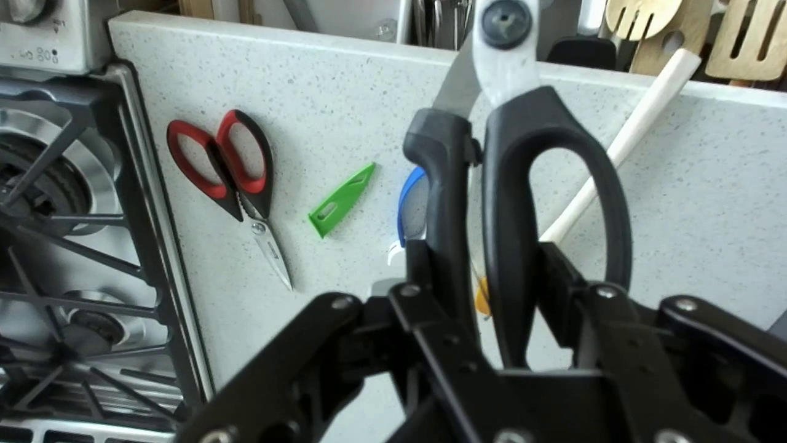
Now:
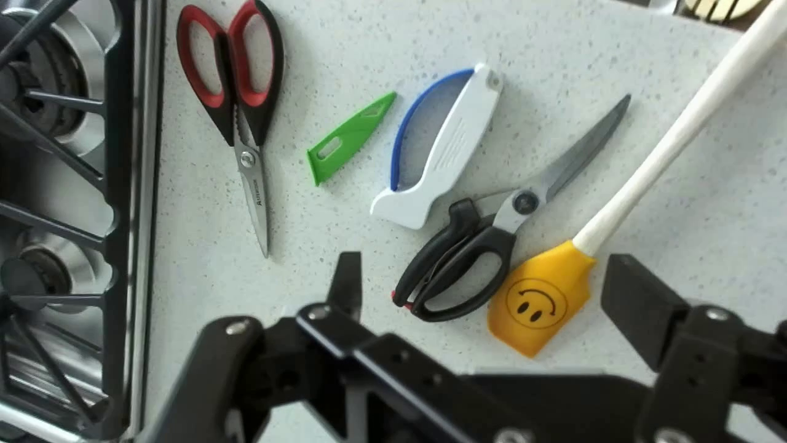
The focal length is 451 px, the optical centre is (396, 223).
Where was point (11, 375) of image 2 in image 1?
[100, 402]
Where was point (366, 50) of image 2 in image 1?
[342, 134]
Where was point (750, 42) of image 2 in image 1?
[656, 97]
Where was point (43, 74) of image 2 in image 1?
[47, 188]
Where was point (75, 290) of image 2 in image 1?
[128, 334]
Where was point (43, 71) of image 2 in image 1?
[47, 185]
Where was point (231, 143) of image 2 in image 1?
[241, 219]
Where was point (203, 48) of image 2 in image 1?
[193, 148]
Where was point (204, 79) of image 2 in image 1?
[201, 172]
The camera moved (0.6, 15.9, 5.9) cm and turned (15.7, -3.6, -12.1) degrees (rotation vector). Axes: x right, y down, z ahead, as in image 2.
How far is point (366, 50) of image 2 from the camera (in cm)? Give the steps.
In image 1: (342, 134)
Lens distortion: small
Without the rotation = (342, 134) rotated by (-15.7, 3.6, 12.1) degrees = (378, 252)
Disparity in y = 252 - 50 = 202 px
Pixels from centre = 252 - 223 = 29 px
Depth = (focal length · move down - pixels from centre · move ahead) / disparity = (451 · 15.9 - 29 · 5.9) / 202 = (7170.9 - 171.1) / 202 = 6999.8 / 202 = 34.7 cm
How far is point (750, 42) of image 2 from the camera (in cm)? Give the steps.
In image 1: (656, 97)
Lens distortion: small
Without the rotation = (656, 97) rotated by (-15.7, 3.6, 12.1) degrees = (697, 281)
Disparity in y = 281 - 42 = 239 px
Pixels from centre = 281 - 223 = 58 px
Depth = (focal length · move down - pixels from centre · move ahead) / disparity = (451 · 15.9 - 58 · 5.9) / 239 = (7170.9 - 342.2) / 239 = 6828.7 / 239 = 28.6 cm
